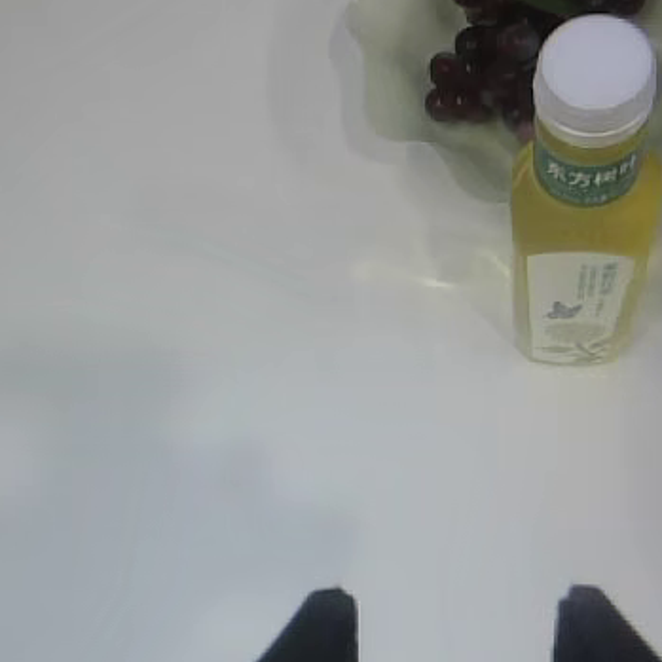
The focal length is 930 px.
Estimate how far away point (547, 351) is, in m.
0.474
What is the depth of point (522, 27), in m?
0.477
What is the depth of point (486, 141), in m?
0.534
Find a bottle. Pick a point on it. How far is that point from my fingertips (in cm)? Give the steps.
Where the fingertips would meet: pixel (454, 653), depth ~ 12.0 cm
Bottle: pixel (585, 177), depth ~ 34.1 cm
Forward = object depth - fingertip depth = 34.1 - 12.0 = 22.1 cm
Right of the fingertips ~ 5.2 cm
Down from the fingertips ~ -11.6 cm
Distance = sqrt(forward**2 + right**2 + down**2) = sqrt(22.1**2 + 5.2**2 + (-11.6)**2) = 25.5 cm
